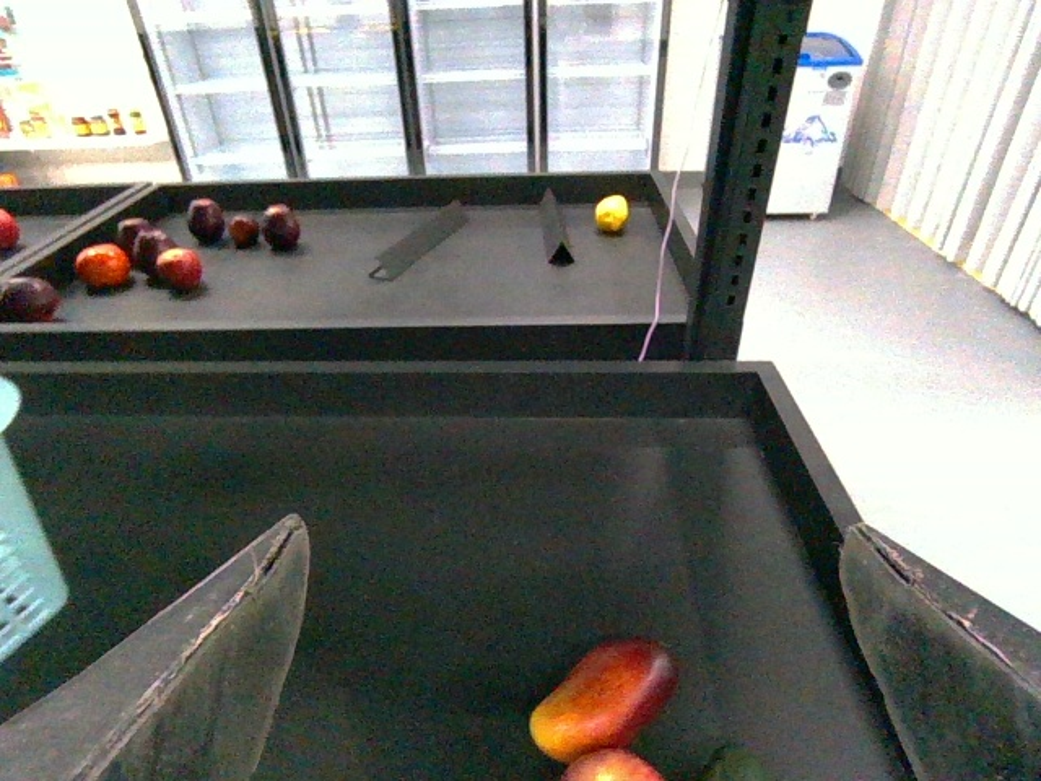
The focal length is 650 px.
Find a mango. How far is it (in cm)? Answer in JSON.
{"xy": [604, 698], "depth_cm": 45.3}
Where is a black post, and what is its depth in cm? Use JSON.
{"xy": [739, 163], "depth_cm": 67.3}
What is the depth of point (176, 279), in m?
1.146
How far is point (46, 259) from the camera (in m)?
1.166
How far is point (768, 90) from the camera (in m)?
0.631
